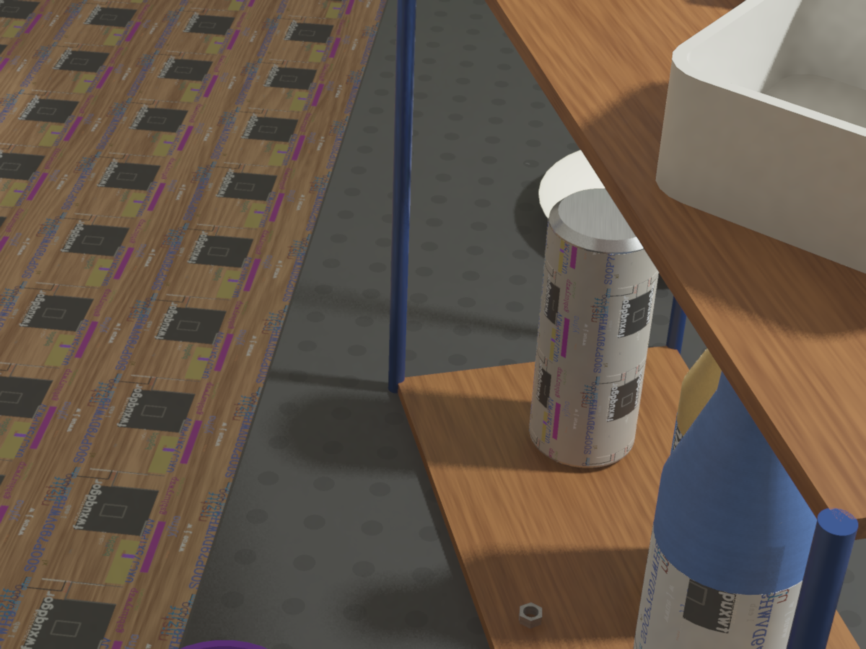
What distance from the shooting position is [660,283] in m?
0.919

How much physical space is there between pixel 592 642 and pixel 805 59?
0.286m

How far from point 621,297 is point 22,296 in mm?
1572

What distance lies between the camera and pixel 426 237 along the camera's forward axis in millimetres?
951

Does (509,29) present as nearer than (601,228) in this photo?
Yes

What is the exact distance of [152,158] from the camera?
2.455 metres

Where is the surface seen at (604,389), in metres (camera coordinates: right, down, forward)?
(0.081, 0.031, 0.738)

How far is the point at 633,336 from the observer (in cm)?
72.5

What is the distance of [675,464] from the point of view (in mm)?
549

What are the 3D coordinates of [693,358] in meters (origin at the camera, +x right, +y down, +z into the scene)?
(0.143, 0.019, 0.860)

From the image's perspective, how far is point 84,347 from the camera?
2.050 metres

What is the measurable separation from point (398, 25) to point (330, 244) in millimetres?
256

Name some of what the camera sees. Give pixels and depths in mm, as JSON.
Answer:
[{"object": "nut", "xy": [530, 611], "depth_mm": 689}]

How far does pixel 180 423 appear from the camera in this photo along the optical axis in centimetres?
193.0

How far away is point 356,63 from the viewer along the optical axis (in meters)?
2.748

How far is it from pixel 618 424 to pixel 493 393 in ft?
0.284

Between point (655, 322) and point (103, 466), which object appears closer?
point (655, 322)

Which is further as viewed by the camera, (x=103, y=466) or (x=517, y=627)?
(x=103, y=466)
